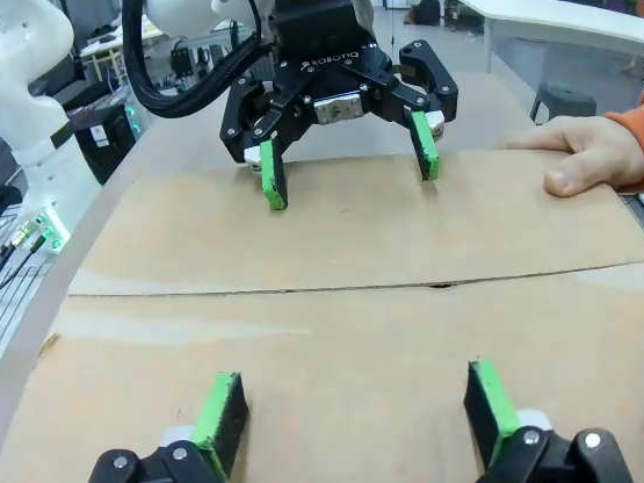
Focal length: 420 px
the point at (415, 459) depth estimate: 11.5 cm.
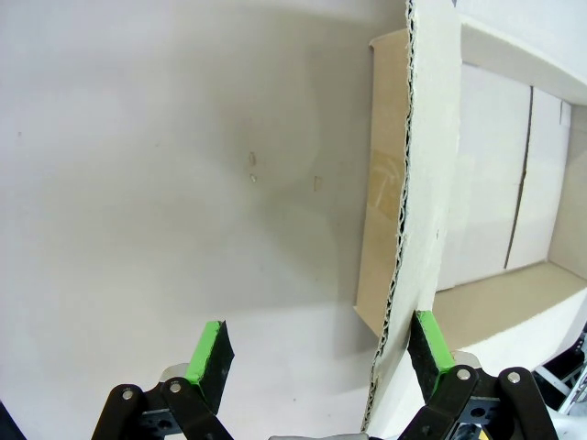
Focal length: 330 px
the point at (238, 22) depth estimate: 20.2 cm.
